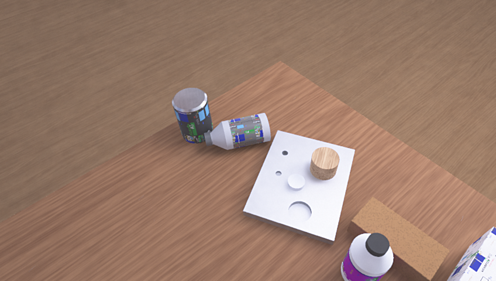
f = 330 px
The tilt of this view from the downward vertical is 39°.
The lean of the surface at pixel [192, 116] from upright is 0°.
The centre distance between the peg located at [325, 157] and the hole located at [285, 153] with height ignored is 8.6 centimetres.
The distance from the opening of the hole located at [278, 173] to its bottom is 0.6 centimetres.
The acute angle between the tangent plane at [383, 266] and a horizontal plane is 55°.
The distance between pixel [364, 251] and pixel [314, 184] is 19.4 centimetres.
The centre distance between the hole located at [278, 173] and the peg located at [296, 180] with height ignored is 4.2 centimetres.
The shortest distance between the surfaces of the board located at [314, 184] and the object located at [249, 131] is 0.6 centimetres.
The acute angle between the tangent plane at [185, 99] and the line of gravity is 90°.
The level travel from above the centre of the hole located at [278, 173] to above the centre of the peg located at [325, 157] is 9.1 centimetres.
